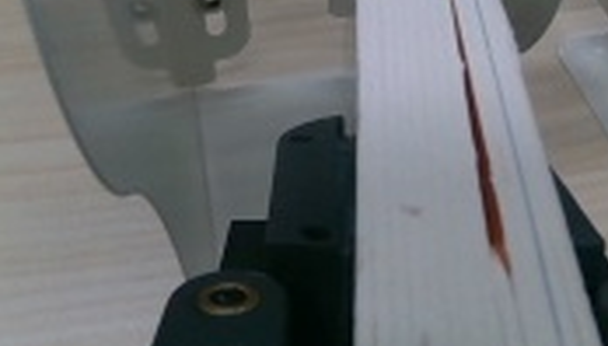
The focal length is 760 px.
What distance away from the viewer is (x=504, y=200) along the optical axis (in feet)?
0.254

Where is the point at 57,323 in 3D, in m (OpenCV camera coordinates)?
(-0.069, 0.042, 0.215)

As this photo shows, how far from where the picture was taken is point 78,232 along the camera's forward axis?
0.769ft

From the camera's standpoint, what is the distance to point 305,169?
98 mm

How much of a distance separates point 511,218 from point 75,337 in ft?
0.540

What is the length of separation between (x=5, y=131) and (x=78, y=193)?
4.1 cm

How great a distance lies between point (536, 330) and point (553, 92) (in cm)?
21.3

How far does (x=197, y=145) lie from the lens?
0.827 ft

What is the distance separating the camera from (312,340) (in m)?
0.083

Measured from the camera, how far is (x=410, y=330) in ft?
0.217

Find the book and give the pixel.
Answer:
(435, 78)

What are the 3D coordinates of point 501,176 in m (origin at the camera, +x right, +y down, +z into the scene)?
(0.021, 0.000, 0.080)

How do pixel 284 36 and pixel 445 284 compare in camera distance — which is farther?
pixel 284 36

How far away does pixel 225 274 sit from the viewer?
0.080 m

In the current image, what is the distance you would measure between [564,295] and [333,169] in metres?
0.036

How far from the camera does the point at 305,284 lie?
8.3 cm

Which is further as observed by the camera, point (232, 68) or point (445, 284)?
point (232, 68)
